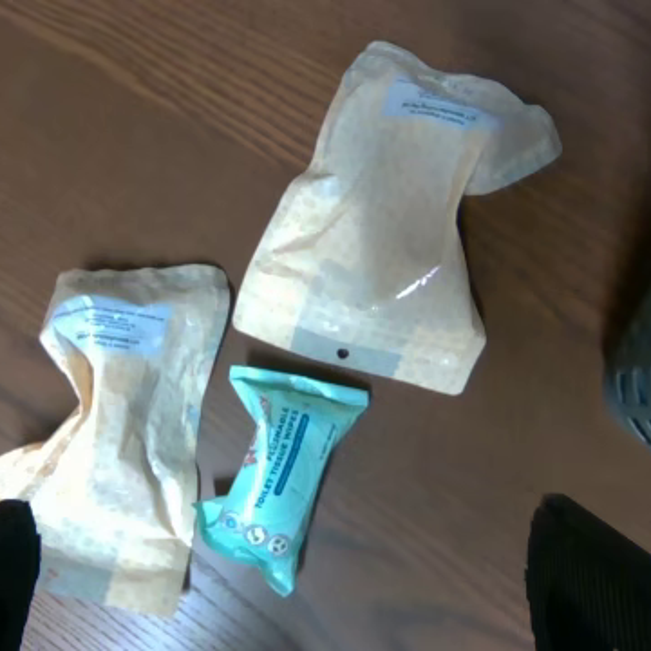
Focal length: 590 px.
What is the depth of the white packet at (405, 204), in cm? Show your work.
Physical size ≈ 20.5 cm
Endpoints: (342, 366), (457, 74)
Size in pixels = √((457 - 342)² + (366 - 74)²) = 314 px
Distance = focal length · physical size / size in pixels = 590 · 20.5 / 314 = 38.5 cm
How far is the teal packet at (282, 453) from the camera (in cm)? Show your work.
Physical size ≈ 11.6 cm
Endpoints: (255, 565), (301, 377)
Size in pixels = √((301 - 255)² + (565 - 377)²) = 194 px
Distance = focal length · physical size / size in pixels = 590 · 11.6 / 194 = 35.3 cm
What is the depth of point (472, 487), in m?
0.371
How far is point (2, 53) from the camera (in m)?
0.445
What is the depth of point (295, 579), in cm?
37.6
